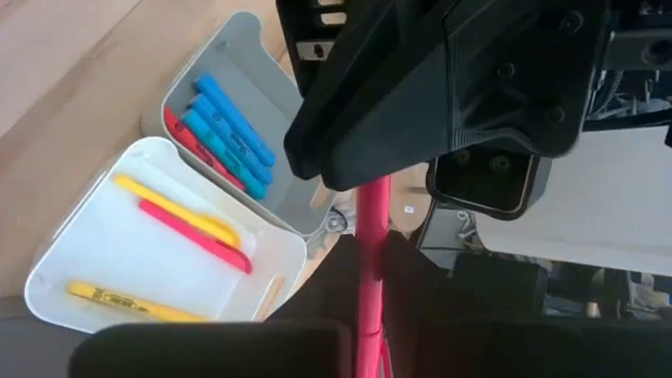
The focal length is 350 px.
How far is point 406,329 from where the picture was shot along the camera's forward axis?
7.3cm

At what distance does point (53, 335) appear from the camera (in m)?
0.276

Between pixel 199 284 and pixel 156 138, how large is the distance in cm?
17.4

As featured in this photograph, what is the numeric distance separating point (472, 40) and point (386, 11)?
1.21 inches

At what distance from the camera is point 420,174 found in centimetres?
60.2

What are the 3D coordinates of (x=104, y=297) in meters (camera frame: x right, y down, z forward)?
(-0.200, 0.094, 0.296)

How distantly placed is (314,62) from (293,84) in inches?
8.27

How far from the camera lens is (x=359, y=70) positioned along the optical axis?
0.097 m

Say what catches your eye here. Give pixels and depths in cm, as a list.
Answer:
- grey tray (237, 57): 36.6 cm
- marker (371, 252): 9.9 cm
- white tray (66, 275): 27.9 cm

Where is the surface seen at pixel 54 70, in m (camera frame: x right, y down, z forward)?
(-0.222, -0.093, 0.271)

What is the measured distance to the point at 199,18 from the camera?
0.352m

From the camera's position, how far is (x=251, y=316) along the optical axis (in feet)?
1.186

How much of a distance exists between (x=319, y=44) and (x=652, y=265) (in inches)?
15.30

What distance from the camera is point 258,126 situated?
0.403 meters

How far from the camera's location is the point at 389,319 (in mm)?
85

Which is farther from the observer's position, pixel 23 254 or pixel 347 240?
pixel 23 254

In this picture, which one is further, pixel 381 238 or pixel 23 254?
pixel 23 254

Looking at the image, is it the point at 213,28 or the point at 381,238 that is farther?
the point at 213,28
